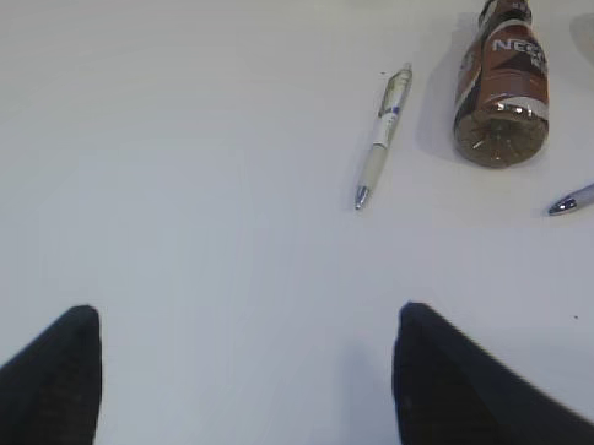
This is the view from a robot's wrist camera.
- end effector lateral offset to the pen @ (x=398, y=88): 11.8 centimetres right
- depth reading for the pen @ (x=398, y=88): 45.7 centimetres
